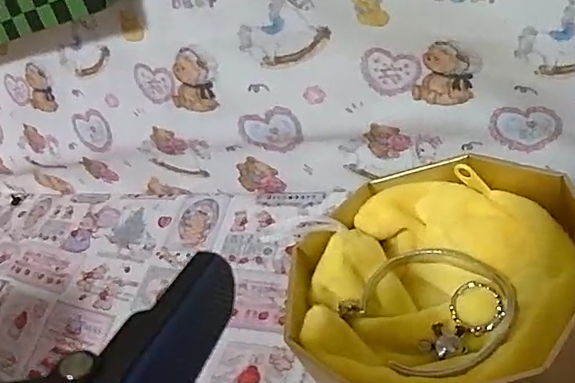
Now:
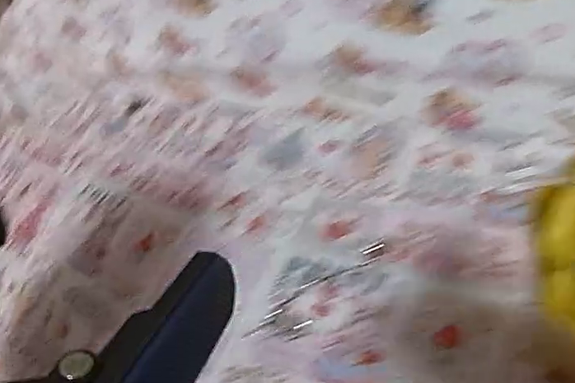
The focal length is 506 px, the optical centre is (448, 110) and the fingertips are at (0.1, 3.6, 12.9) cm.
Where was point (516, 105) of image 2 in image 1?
[310, 164]
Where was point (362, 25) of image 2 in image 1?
[167, 110]
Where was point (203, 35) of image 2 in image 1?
[55, 130]
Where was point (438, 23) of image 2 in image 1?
[224, 99]
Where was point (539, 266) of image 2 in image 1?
[293, 310]
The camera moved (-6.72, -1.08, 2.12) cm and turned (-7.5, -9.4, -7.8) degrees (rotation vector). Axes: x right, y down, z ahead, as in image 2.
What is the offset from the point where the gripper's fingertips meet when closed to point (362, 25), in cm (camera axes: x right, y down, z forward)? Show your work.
Same point in image 1: (167, 110)
Lens distortion: too large to triangulate
Depth ≈ 24.9 cm
Right of the camera = (x − centre x) × depth ÷ focal length = (362 − 448) × 24.9 ÷ 506 = -4.2 cm
Down from the camera = (y − centre y) × depth ÷ focal length = (25 − 110) × 24.9 ÷ 506 = -4.2 cm
Offset = (right, down, depth) − fingertips = (-4.2, -4.2, 24.9) − (0.1, 3.6, 12.9) = (-4.3, -7.8, 12.0) cm
Would closing now pinch that exact spot? no
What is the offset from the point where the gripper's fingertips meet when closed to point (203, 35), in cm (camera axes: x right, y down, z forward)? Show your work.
Same point in image 1: (55, 130)
Lens distortion: too large to triangulate
Depth ≈ 28.3 cm
Right of the camera ≈ -15.1 cm
Down from the camera ≈ -4.6 cm
Offset = (right, down, depth) − fingertips = (-15.1, -4.6, 28.3) − (0.1, 3.6, 12.9) = (-15.2, -8.2, 15.4) cm
Would closing now pinch that exact spot? no
